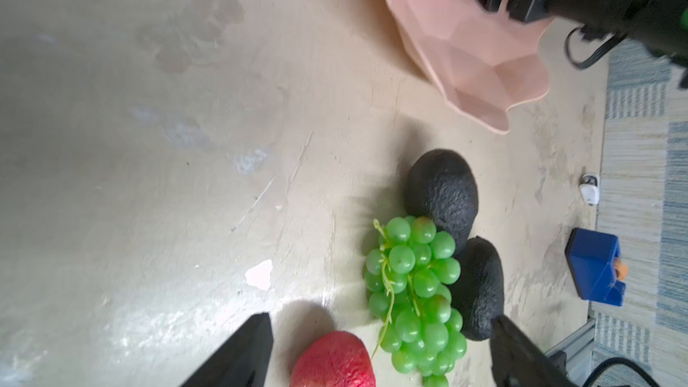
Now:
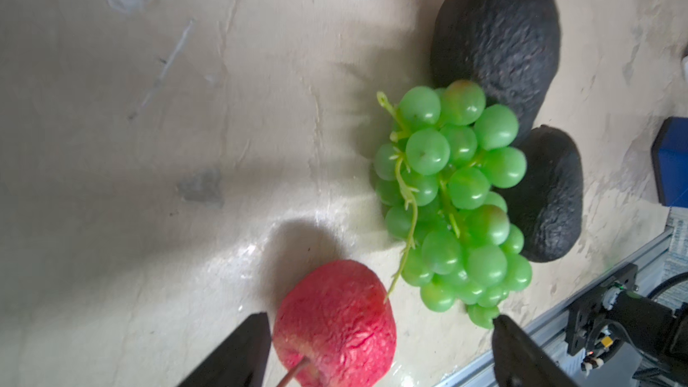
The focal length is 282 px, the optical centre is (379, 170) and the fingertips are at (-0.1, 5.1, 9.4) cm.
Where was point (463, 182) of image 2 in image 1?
[422, 279]
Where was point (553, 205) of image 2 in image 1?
[483, 296]
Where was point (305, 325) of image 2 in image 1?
[320, 374]
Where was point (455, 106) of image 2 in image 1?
[419, 231]
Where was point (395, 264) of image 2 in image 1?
[375, 335]
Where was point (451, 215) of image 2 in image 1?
[414, 301]
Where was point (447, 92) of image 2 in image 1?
[414, 223]
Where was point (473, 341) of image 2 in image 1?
out of view
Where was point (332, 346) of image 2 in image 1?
out of view
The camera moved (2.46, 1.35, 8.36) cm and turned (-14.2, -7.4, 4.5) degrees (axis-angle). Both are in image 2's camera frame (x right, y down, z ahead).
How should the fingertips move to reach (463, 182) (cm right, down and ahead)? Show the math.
Same point in image 1: (422, 279)
Lens distortion: small, but non-square pixels can throw off triangulation
Depth by eye ~ 12.6 cm
Right of the camera = (x - centre x) * depth / focal length = (463 - 379) * 12.6 / 282 = 3.8 cm
Down from the camera = (y - centre y) * depth / focal length = (182 - 170) * 12.6 / 282 = 0.5 cm
Offset = (right, down, depth) - fingertips = (3.8, 0.5, 12.6) - (-0.1, 5.1, 9.4) = (3.9, -4.6, 3.2) cm
Is that point where the fingertips would close? no
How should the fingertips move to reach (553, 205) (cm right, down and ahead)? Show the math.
Same point in image 1: (483, 296)
Lens distortion: small
Without the rotation = (483, 296) rotated by (14.2, 7.4, -4.5) degrees = (524, 214)
Disparity in x = 524 - 553 = -29 px
Pixels from centre = 524 - 379 = 145 px
Depth = (focal length * move right - pixels from centre * move ahead) / disparity = (282 * 2.46 - 145 * 8.36) / (-29) = (693.72 - 1212.2) / (-29) = -518.48 / (-29) = 17.9 cm
Right of the camera ~ 11.2 cm
Down from the camera ~ 2.0 cm
Offset = (right, down, depth) - fingertips = (11.2, 2.0, 17.9) - (-0.1, 5.1, 9.4) = (11.3, -3.1, 8.5) cm
Is that point where the fingertips would close? no
